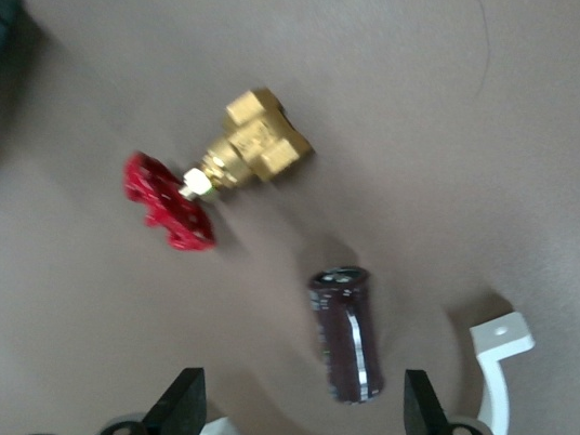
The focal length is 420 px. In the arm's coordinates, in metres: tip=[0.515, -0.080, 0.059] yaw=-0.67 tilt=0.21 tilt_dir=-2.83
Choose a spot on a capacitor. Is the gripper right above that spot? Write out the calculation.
Capacitor: pixel (346, 335)
Spot straight below the gripper: (318, 348)
Error right in the picture ≈ 0.014 m
Error up in the picture ≈ 0.008 m
Picture right, in the arm's axes = (cos(yaw), sin(yaw)) = (cos(-0.67), sin(-0.67)) = (0.784, -0.621)
Picture up, in the arm's axes = (-sin(yaw), cos(yaw)) = (0.621, 0.784)
Move = error right × picture right + error up × picture up = 0.014 × (0.784, -0.621) + 0.008 × (0.621, 0.784) = (0.016, -0.002) m
Target = tip + move = (0.515, -0.080) + (0.016, -0.002) = (0.531, -0.082) m
Length of the move = √(0.016² + (-0.002)²) = 0.016 m
Lined up (within 0.02 m)? 0.016 < 0.02, so yes
